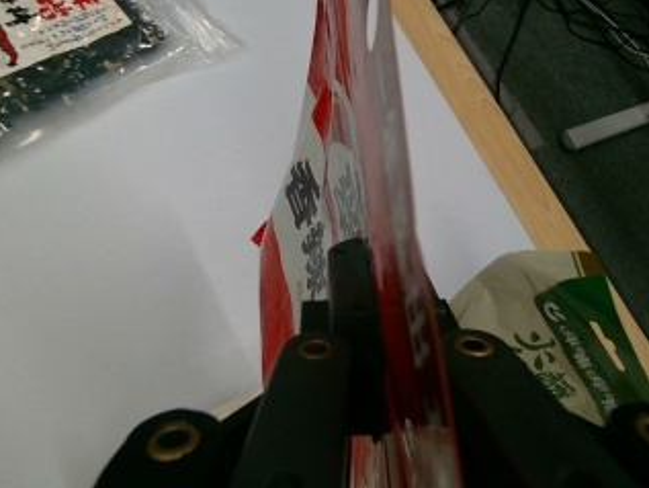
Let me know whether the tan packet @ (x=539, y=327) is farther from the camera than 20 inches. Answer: Nope
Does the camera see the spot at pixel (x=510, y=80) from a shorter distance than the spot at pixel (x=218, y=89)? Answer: Nope
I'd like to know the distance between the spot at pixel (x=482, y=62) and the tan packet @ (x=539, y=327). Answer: 53.8 inches
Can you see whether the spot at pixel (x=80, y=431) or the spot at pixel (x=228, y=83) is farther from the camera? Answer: The spot at pixel (x=228, y=83)
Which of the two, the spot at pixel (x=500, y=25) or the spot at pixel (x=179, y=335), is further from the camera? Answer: The spot at pixel (x=500, y=25)
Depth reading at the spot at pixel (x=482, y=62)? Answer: 55.2 inches
